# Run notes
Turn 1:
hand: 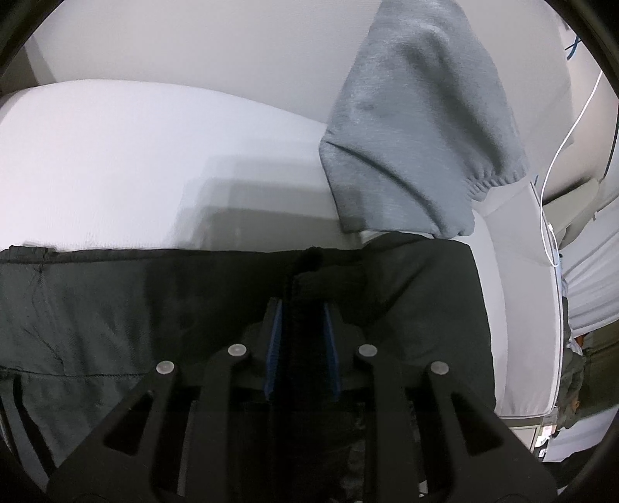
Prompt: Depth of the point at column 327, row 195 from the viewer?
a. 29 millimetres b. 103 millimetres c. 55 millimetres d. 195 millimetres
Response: d

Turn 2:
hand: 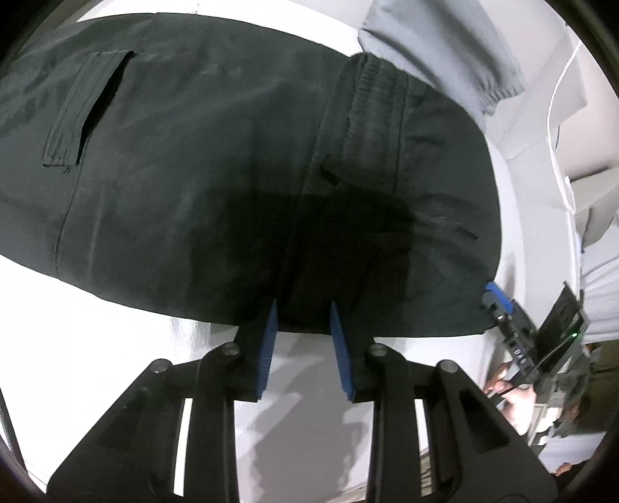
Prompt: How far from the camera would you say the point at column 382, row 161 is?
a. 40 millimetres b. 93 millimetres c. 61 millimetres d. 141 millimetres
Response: d

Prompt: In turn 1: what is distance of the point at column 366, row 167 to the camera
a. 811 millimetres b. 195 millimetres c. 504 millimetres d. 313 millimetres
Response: b

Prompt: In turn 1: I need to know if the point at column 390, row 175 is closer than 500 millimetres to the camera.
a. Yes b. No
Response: a

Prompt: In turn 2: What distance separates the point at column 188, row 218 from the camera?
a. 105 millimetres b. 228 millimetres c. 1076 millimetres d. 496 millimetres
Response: a

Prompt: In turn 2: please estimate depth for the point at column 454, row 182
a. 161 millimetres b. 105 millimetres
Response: a

